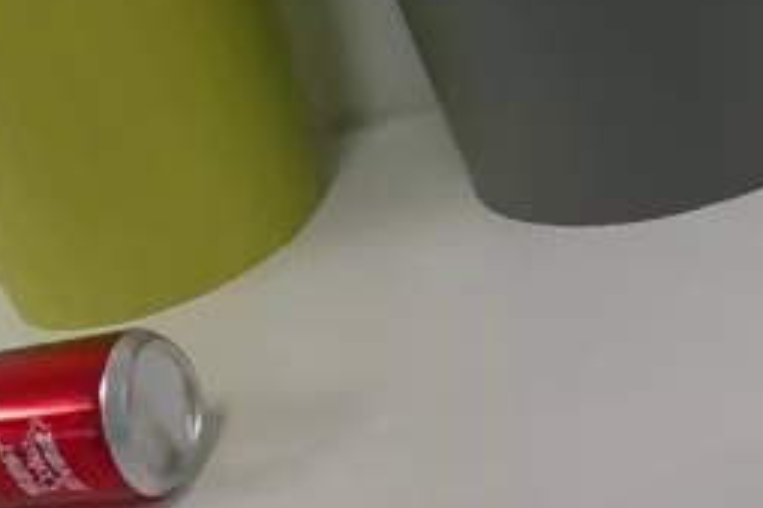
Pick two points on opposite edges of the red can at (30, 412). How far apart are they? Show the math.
Real span ≈ 4.8 cm
Endpoints: (26, 350), (37, 506)
Span in the image = sqrt((37 - 26)^2 + (506 - 350)^2) = 156 px
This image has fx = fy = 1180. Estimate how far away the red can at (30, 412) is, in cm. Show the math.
Distance = focal length * real span / span in the image = 1180 * 4.8 / 156 = 36.3 cm
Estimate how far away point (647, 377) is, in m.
0.34
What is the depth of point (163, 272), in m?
0.49
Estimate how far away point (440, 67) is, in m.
0.44
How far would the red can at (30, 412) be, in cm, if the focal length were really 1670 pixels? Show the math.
Distance = focal length * real span / span in the image = 1670 * 4.8 / 156 = 51.4 cm
